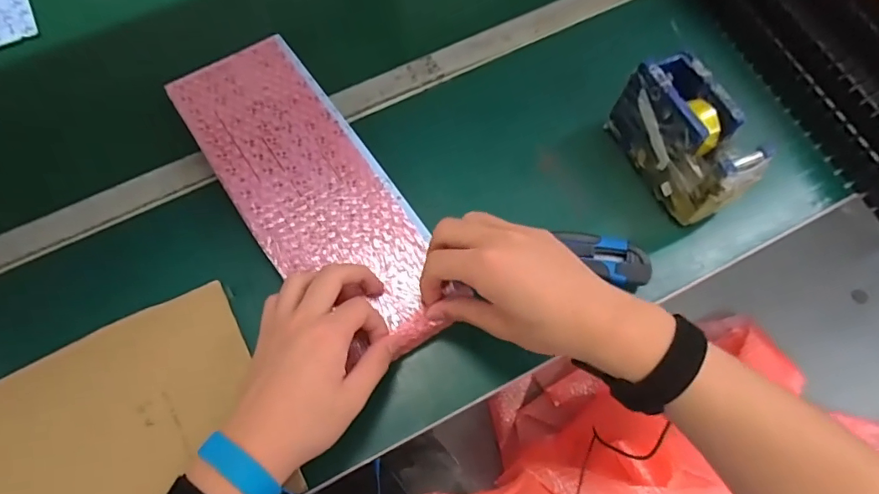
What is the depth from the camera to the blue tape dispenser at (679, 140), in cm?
43.2
